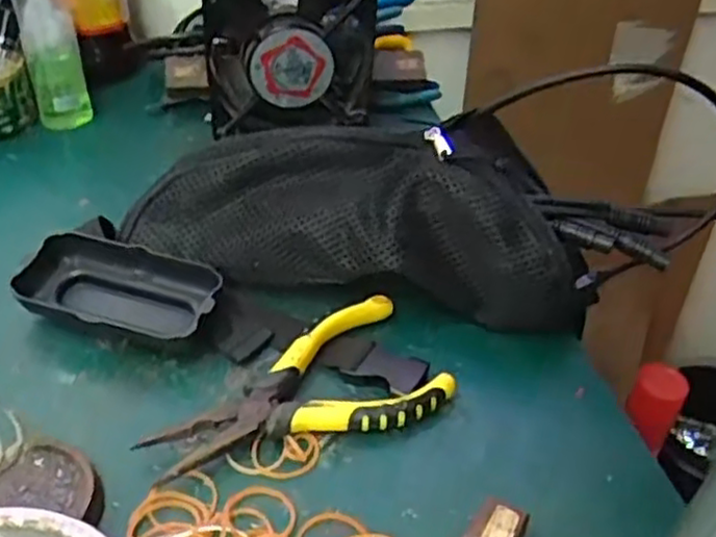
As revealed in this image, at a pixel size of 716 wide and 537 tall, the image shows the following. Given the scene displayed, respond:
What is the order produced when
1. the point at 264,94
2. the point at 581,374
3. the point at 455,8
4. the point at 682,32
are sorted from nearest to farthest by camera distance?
the point at 581,374 < the point at 264,94 < the point at 455,8 < the point at 682,32

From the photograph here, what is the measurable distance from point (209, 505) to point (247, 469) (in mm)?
24

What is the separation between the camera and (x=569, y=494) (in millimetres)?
346

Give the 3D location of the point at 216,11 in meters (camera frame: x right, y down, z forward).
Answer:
(-0.092, -0.168, 0.482)

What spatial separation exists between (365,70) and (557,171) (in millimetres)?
490

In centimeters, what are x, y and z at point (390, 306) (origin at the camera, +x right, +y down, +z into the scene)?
(1.8, 2.1, 41.2)

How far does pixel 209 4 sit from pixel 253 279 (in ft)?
0.621

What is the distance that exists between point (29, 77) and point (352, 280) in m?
0.306

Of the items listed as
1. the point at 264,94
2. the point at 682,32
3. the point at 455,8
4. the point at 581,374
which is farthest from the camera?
the point at 682,32

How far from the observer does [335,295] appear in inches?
16.64

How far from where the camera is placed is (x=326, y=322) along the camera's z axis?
15.52 inches

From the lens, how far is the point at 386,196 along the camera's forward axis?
0.404m

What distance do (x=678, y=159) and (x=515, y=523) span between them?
72.4 centimetres

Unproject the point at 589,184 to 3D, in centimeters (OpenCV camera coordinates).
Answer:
(31.3, -11.3, 99.6)

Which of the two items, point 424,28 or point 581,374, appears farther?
point 424,28

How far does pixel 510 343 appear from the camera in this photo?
1.360 ft

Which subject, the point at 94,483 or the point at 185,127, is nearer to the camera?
the point at 94,483

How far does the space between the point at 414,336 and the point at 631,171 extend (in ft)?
2.225

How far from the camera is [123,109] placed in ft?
1.918

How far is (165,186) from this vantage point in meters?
0.422

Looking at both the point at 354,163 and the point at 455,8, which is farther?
the point at 455,8

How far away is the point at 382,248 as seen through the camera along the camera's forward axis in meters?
0.398

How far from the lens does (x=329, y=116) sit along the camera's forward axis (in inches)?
21.50
